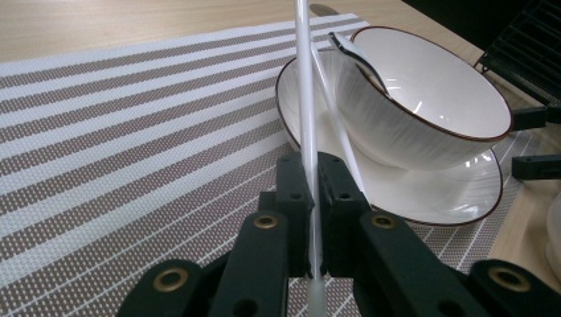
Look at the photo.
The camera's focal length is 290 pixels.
how wide is the white bowl at pixel 421,128, more than 2.6 inches? (Y/N)
Answer:
Y
